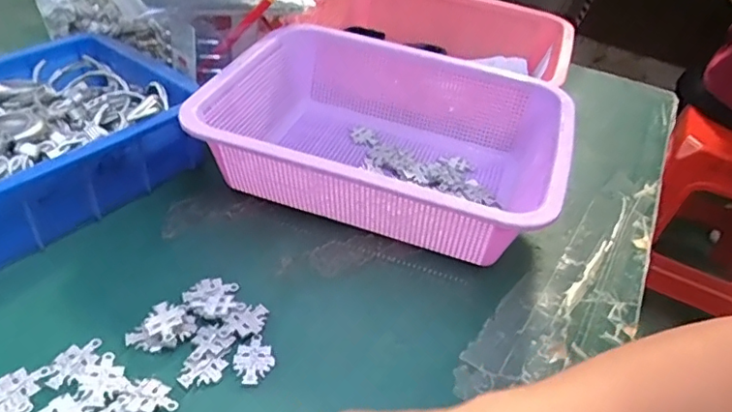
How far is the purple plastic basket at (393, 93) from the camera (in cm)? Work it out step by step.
Edge pixels: (185, 100), (565, 197)
Real span ≈ 35.3 cm
Apparent span = √((565 - 185)² + (197 - 100)²) = 392 px
Focal length ≈ 550 px
Distance from the camera = focal length · real span / apparent span = 550 · 35.3 / 392 = 49.5 cm
